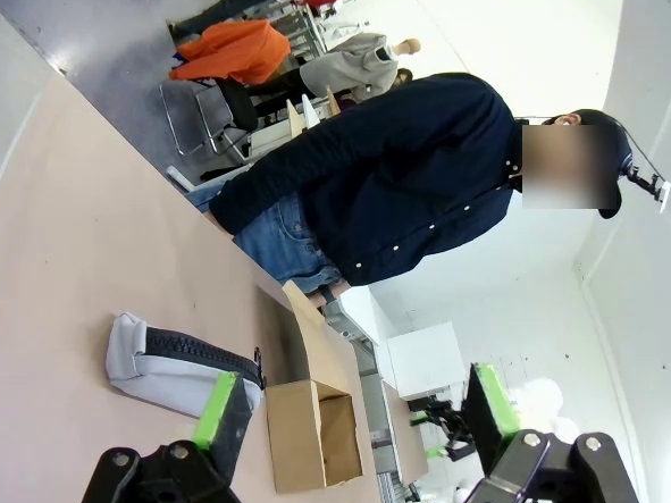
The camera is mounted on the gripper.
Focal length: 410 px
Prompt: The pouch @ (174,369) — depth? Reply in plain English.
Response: 0.4 m.

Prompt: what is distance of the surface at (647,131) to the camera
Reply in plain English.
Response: Estimated at 2.0 m.

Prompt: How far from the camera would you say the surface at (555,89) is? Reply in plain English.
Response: 2.5 m, roughly.

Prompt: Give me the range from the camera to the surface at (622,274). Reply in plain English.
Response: That's 2.5 m.

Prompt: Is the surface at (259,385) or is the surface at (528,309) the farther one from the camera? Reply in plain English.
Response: The surface at (528,309) is the farther one.

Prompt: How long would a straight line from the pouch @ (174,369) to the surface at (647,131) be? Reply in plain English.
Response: Best guess: 2.8 m.

